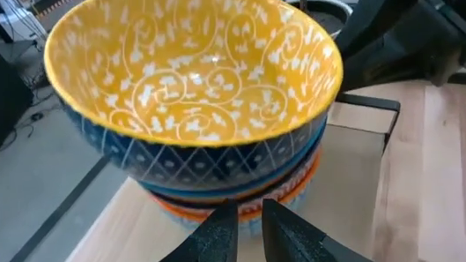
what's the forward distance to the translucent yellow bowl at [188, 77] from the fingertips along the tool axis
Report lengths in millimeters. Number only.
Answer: 98
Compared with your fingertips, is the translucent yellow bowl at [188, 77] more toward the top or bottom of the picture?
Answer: Top
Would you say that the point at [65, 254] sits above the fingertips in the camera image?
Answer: Nope
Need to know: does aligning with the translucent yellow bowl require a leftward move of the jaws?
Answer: Yep
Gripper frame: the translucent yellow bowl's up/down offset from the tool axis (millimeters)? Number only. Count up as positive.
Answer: 43
